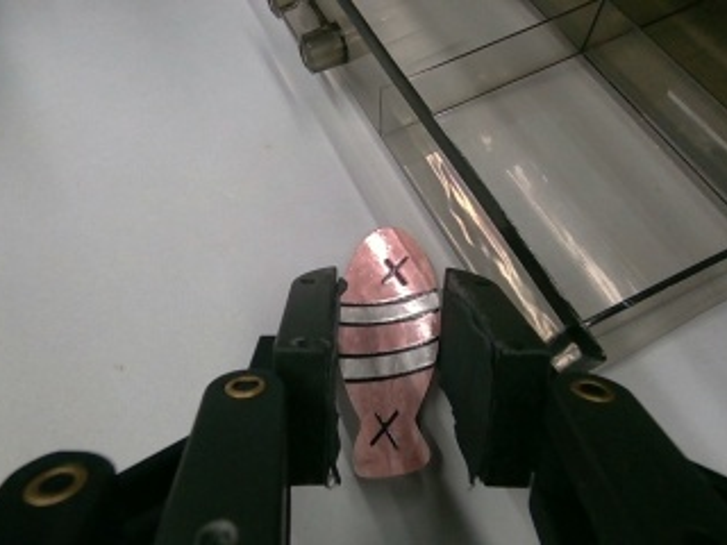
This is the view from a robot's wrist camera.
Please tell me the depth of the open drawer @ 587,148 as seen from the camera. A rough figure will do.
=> Around 13 cm
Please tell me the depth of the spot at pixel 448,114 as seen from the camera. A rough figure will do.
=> Around 14 cm
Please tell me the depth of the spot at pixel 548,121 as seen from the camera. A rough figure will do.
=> Around 14 cm
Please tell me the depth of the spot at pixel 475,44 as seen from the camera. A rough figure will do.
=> Around 15 cm
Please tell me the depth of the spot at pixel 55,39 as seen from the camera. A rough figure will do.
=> Around 16 cm
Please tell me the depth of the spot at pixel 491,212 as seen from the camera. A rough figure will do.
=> Around 9 cm
